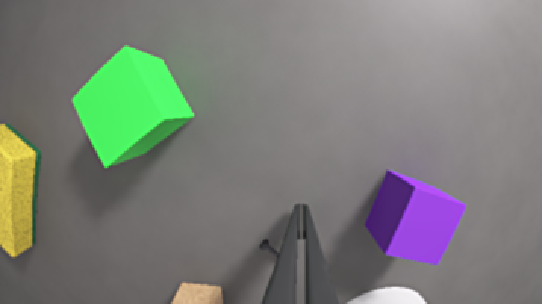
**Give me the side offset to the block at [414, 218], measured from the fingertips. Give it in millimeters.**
Estimate: 57 millimeters to the right.

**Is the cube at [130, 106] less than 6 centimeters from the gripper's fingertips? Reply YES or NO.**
NO.

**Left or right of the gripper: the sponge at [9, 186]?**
I'd say left.

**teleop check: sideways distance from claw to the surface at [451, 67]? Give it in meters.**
0.10 meters to the right to line up with the surface at [451, 67].

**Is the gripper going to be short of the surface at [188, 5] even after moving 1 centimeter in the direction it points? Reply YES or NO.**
YES.

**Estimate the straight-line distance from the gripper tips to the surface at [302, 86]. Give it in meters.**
I'd put it at 0.07 meters.

